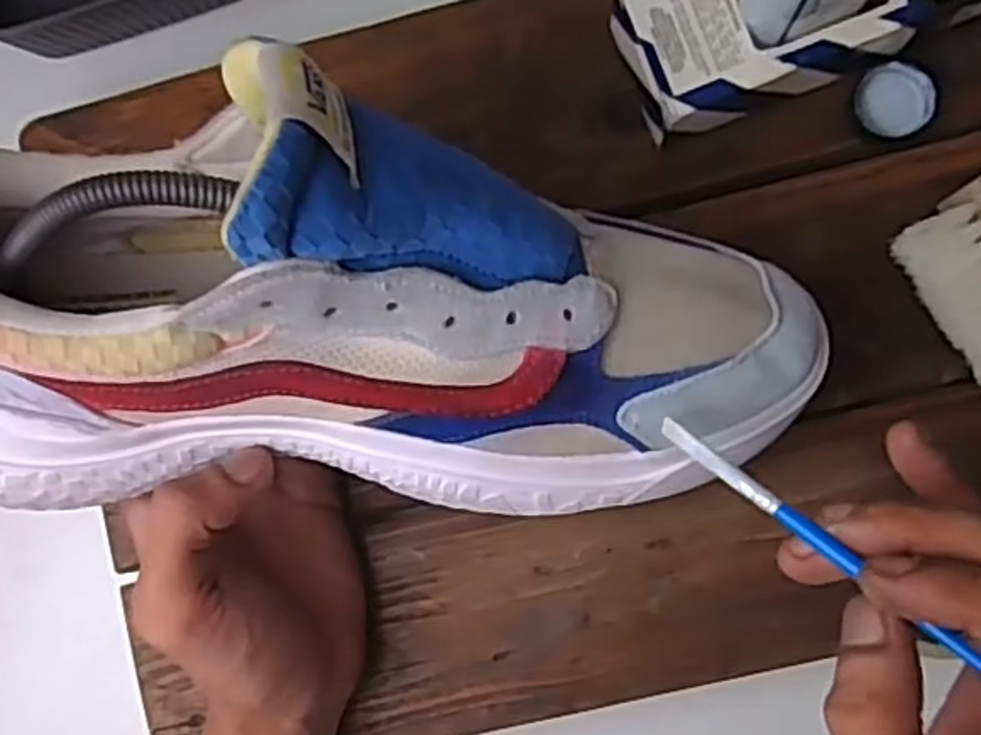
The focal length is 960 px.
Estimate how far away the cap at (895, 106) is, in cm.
35.8
